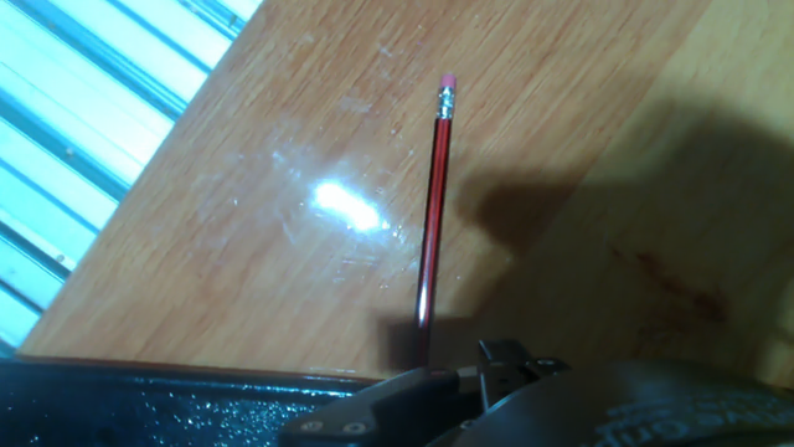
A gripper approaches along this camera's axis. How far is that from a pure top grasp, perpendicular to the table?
2 degrees.

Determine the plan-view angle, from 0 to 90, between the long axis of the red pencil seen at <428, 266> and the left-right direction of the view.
85 degrees.

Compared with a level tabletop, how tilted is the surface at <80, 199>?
1 degree.

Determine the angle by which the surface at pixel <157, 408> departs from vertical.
89 degrees.

